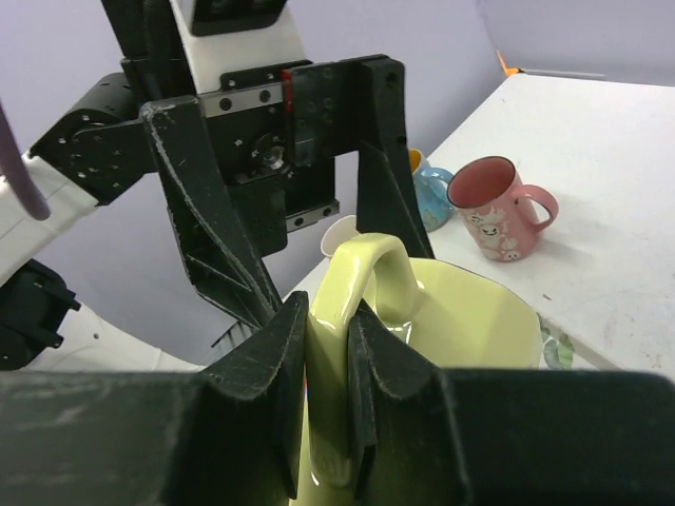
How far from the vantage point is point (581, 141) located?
0.608 meters

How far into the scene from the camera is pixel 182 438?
0.032 meters

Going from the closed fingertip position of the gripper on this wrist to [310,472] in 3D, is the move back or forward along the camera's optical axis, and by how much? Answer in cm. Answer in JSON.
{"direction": "back", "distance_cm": 3.4}

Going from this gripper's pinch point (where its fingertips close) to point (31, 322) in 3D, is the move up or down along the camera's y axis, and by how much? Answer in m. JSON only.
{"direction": "down", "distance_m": 0.049}

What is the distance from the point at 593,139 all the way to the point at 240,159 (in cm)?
58.4

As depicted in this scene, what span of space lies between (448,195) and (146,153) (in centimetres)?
37.3

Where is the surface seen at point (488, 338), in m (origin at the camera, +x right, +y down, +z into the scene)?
(0.054, 0.031, 0.146)

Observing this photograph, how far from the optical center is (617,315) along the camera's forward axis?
1.422ft

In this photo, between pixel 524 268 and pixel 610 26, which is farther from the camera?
pixel 610 26

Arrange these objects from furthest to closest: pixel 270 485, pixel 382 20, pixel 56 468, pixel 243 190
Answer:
pixel 382 20 → pixel 243 190 → pixel 270 485 → pixel 56 468

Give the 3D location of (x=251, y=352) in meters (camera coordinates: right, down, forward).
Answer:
(-0.018, 0.022, 0.091)

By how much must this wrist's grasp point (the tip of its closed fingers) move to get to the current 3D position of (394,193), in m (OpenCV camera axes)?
(0.033, -0.048, 0.062)

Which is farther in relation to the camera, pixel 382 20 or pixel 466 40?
pixel 466 40

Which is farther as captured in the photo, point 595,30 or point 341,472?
point 595,30

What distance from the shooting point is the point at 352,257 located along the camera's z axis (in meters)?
0.123

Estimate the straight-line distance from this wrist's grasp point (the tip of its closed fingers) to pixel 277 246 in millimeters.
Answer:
101

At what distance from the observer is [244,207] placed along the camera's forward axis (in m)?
0.217

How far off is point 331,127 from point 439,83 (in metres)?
0.683

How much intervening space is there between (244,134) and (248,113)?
0.011m

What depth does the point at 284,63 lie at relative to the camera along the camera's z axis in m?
0.201

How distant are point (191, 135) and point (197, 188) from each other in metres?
0.021

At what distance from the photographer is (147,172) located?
27.8cm

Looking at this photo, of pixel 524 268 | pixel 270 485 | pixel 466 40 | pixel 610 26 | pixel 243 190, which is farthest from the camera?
pixel 466 40

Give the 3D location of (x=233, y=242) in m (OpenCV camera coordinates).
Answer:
(-0.043, -0.004, 0.178)

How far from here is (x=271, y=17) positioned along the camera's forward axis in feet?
0.612

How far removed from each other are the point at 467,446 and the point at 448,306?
0.396 feet

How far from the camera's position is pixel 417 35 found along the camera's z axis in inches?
29.72
